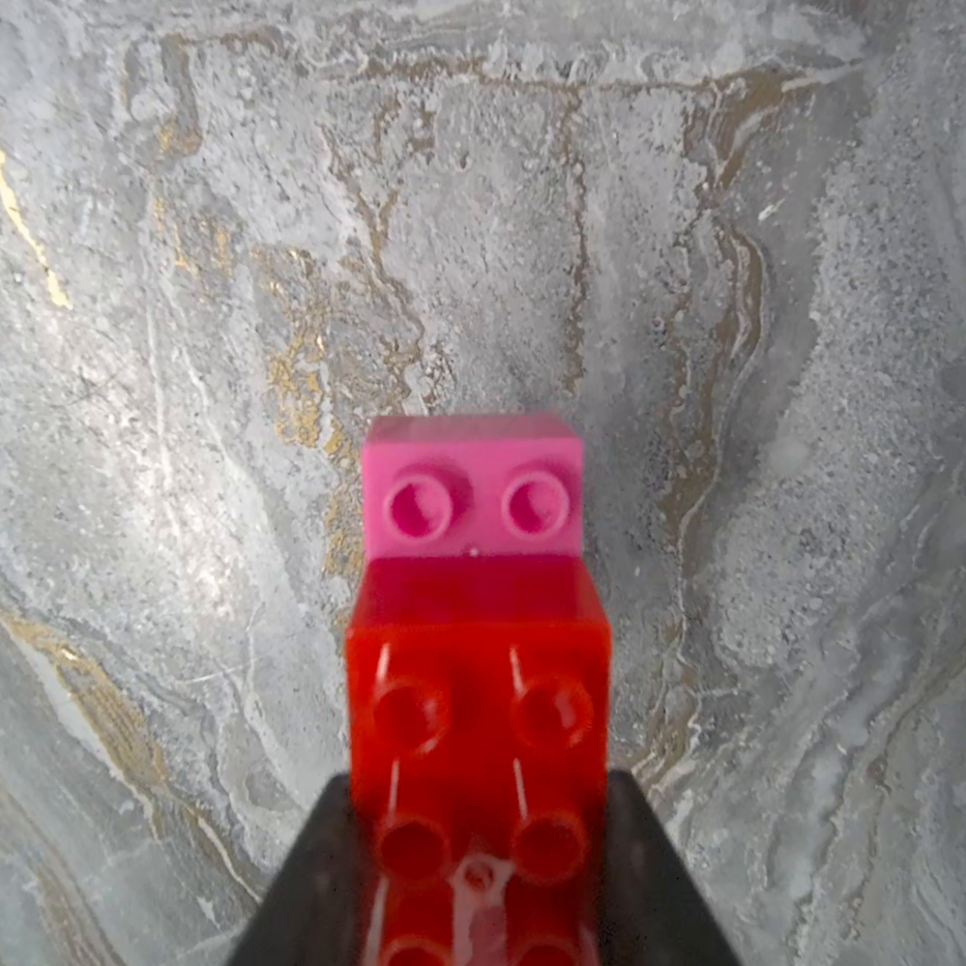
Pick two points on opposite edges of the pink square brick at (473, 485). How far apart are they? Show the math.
True span ≈ 2.9 cm
Opposite edges: (363, 487), (582, 484)
Span in pixels = sqrt((582 - 363)^2 + (487 - 484)^2) = 219 px
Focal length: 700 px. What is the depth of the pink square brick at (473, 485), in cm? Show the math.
Depth = focal length * true span / span in pixels = 700 * 2.9 / 219 = 9.3 cm
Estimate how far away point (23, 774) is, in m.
0.201
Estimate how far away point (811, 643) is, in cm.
22.4
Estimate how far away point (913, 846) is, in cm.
24.8
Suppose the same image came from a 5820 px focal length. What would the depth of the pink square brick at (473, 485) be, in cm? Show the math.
Depth = focal length * true span / span in pixels = 5820 * 2.9 / 219 = 77.1 cm
